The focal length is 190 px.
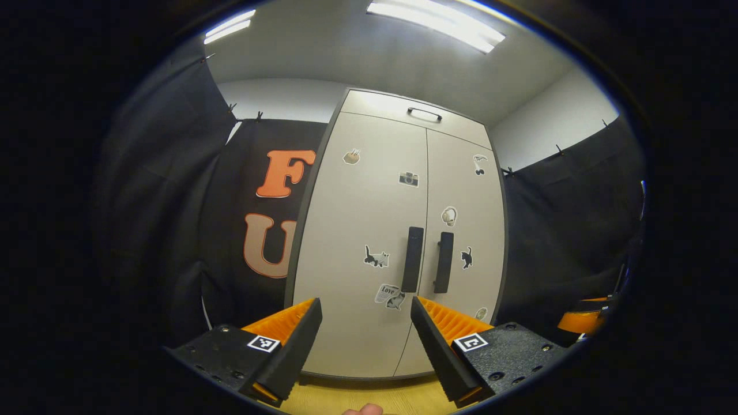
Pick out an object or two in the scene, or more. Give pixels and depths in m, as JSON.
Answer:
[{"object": "cabinet", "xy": [398, 242], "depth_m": 0.365}]

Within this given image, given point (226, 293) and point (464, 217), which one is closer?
point (464, 217)

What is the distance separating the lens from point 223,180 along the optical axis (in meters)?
0.744

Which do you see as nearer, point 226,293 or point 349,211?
point 349,211

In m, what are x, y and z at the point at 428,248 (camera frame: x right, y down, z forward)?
(0.128, 0.091, 0.364)

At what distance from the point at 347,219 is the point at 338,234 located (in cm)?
4.0

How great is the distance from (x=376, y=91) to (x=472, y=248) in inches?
24.22

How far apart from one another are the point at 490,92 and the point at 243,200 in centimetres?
209.0

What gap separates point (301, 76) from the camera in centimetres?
139.6

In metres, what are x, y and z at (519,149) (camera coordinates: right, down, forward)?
(1.367, -0.617, 1.149)

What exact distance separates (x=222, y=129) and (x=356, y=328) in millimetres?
1198

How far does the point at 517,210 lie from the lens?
1.006 m

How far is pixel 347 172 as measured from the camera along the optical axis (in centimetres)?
39.8

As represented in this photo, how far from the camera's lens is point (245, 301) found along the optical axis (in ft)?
2.339

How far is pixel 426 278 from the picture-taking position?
1.131 feet

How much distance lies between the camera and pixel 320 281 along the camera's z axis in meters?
0.328

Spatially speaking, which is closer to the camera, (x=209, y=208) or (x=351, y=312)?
(x=351, y=312)

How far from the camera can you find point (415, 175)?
16.16 inches
